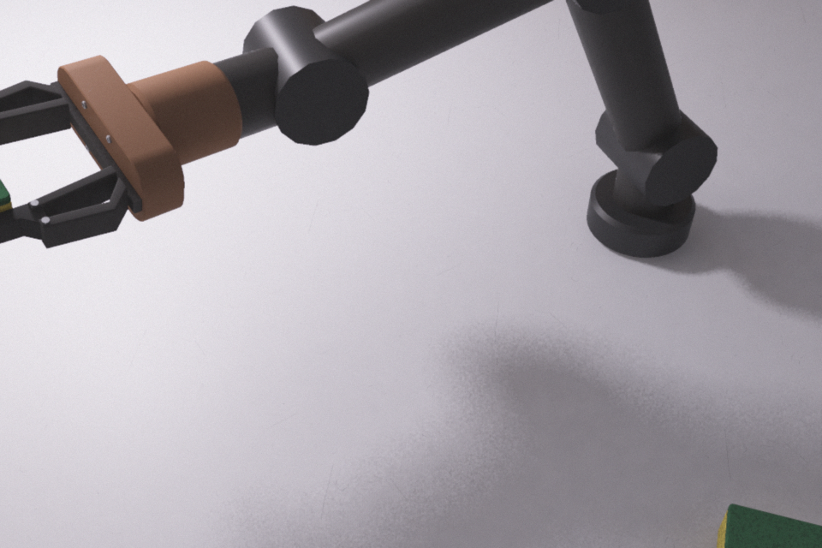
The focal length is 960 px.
distance from the spot at pixel (x=660, y=380) to the spot at pixel (x=722, y=80) (cm): 44.4
distance from camera to the spot at pixel (x=265, y=182) (cm): 94.1
the spot at pixel (x=634, y=217) compared to the spot at pixel (x=209, y=83), nearer: spot at pixel (x=209, y=83)
depth diff the spot at pixel (x=722, y=80) - the spot at pixel (x=659, y=66) (cm): 33.0
distance camera to the spot at pixel (x=598, y=234) (cm): 87.2
